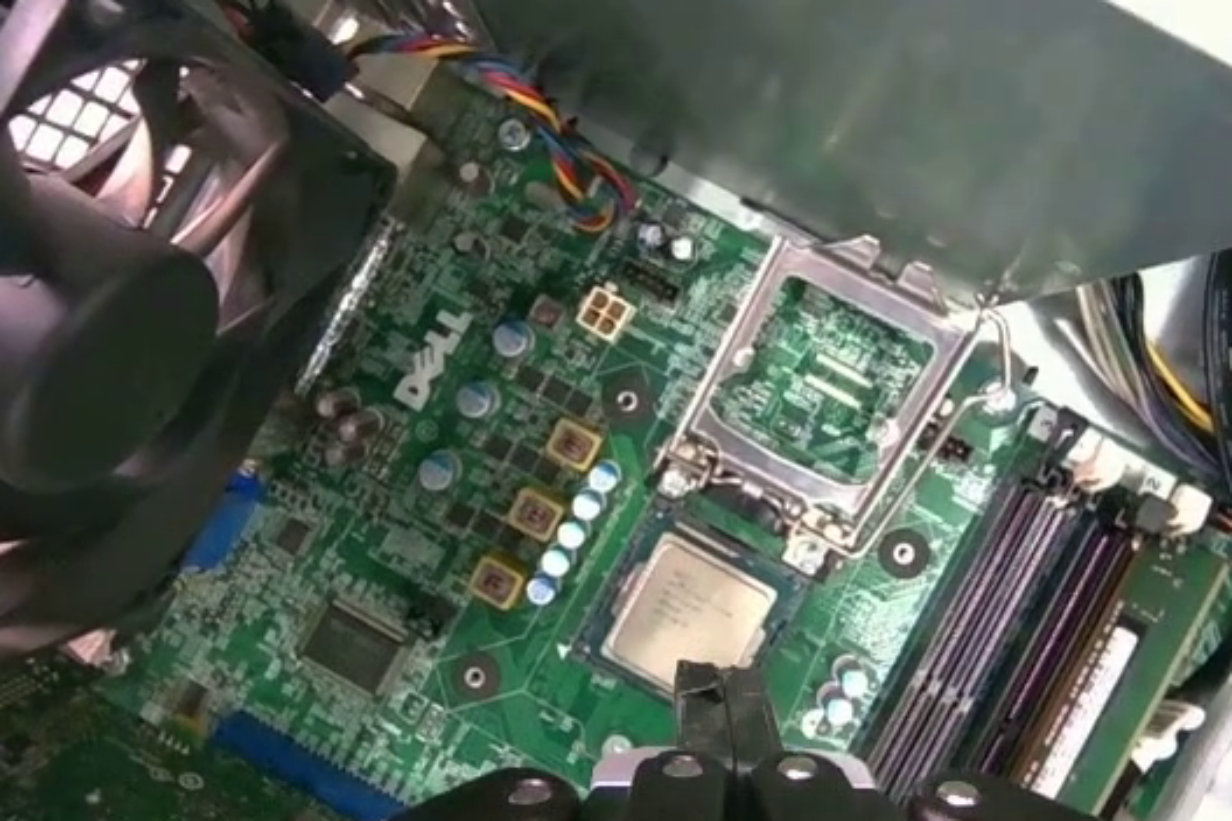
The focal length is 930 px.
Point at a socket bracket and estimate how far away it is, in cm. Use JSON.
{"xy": [836, 381], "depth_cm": 22.2}
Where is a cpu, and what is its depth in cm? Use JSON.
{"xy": [689, 612], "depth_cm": 21.3}
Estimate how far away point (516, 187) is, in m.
0.225
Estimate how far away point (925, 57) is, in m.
0.111
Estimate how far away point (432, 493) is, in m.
0.221
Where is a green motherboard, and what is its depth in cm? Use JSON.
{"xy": [423, 469], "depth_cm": 21.7}
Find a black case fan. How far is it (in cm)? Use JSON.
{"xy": [94, 283], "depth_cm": 11.5}
